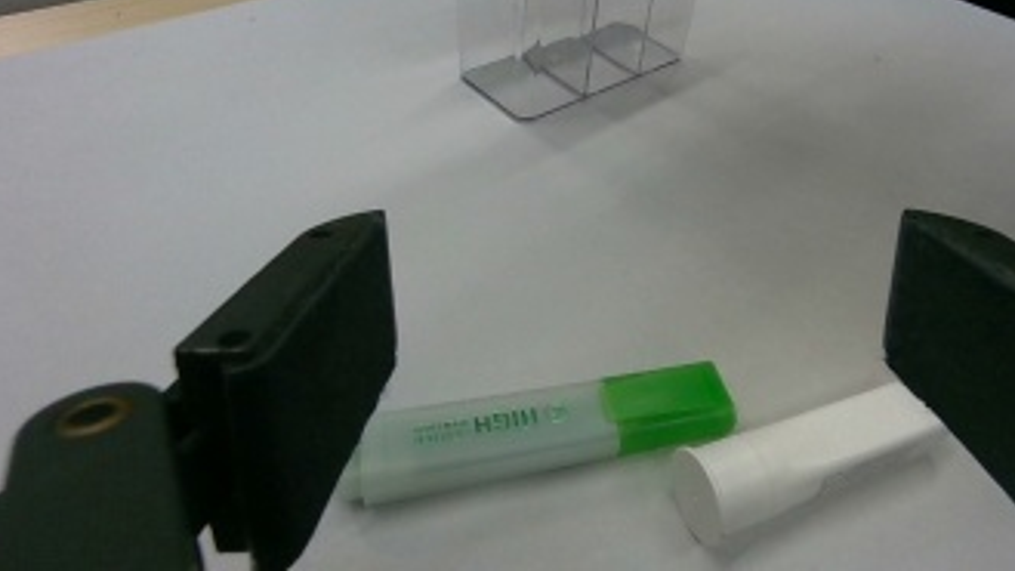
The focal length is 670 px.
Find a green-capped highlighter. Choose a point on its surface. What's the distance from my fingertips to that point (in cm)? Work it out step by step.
Where the fingertips would meet: pixel (646, 245), depth ≈ 11.4 cm
Green-capped highlighter: pixel (433, 449), depth ≈ 19.0 cm
Forward = object depth - fingertip depth = 19.0 - 11.4 = 7.6 cm
Right of the fingertips ≈ -5.4 cm
Down from the fingertips ≈ 6.3 cm
Distance = √(forward² + right² + down²) = √(7.6² + (-5.4)² + 6.3²) = 11.3 cm
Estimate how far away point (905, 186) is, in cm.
33.6
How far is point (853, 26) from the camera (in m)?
0.477
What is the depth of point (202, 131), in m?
0.310
